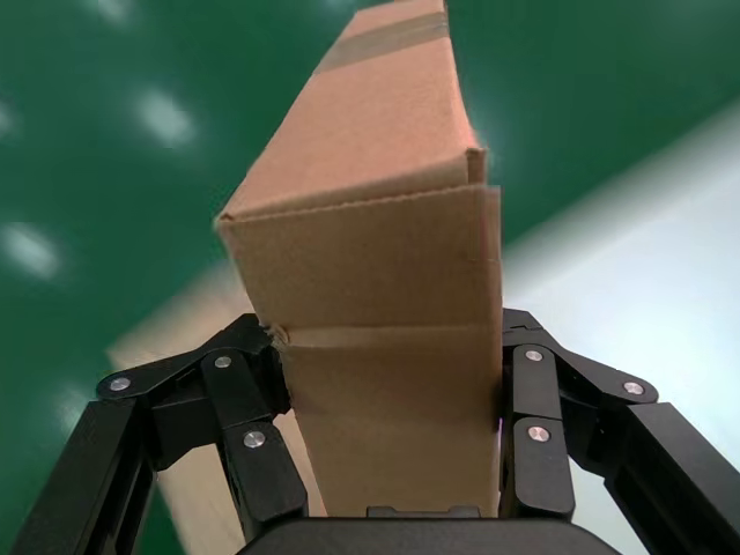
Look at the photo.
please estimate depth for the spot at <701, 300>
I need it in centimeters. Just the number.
44.8
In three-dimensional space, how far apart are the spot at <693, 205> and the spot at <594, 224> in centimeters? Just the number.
8.4
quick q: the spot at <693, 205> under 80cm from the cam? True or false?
True
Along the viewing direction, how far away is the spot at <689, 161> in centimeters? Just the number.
45.6
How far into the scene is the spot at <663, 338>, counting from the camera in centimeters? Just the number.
45.4
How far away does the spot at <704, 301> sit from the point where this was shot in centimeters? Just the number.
44.7
